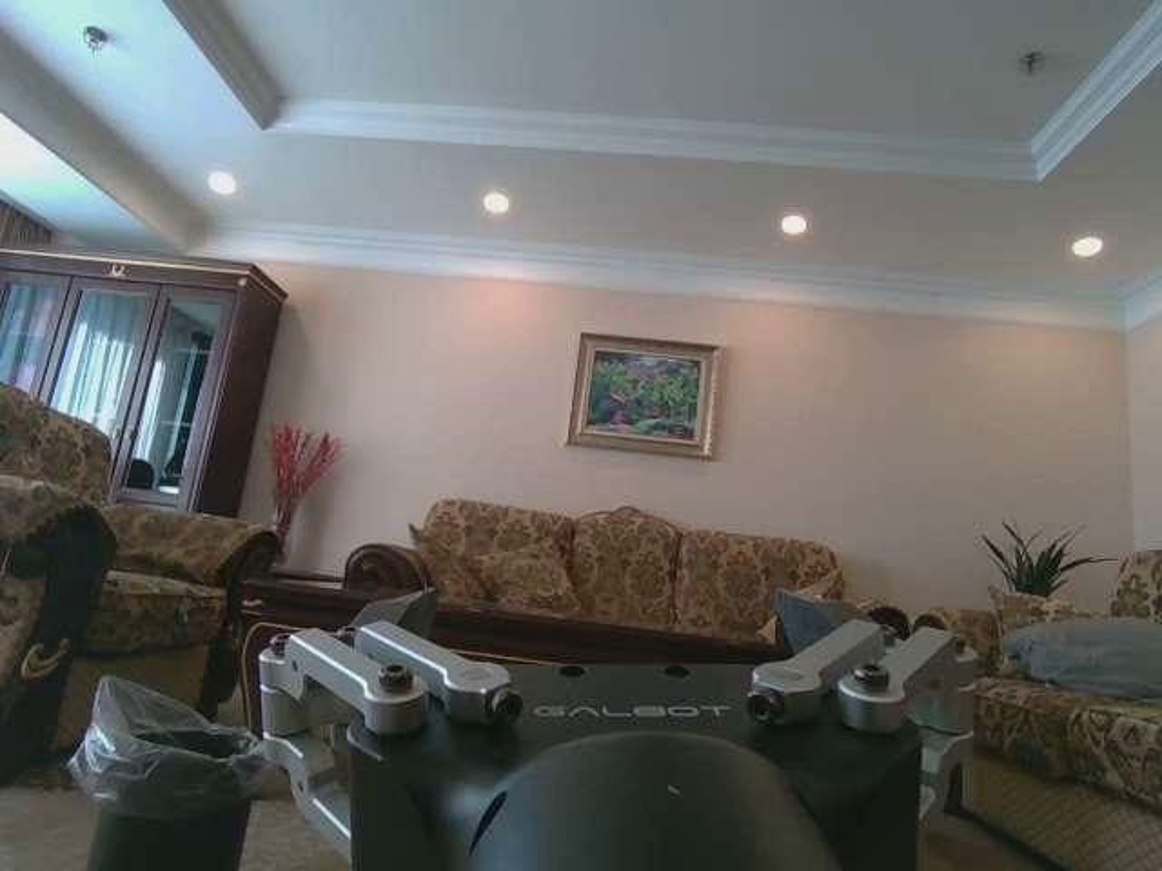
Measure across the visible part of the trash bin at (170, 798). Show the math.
Real size ≈ 27.7 cm
Edges: (69, 761), (247, 826)
Apparent size = √((247 - 69)² + (826 - 761)²) = 189 px
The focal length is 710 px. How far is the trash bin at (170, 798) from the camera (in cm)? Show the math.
Distance from the camera = focal length · real size / apparent size = 710 · 27.7 / 189 = 104.1 cm
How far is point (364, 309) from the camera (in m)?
4.19
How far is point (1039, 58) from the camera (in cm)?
254.1
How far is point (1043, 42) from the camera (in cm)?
246.8
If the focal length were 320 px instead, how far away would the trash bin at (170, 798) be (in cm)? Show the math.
Distance from the camera = focal length · real size / apparent size = 320 · 27.7 / 189 = 46.9 cm
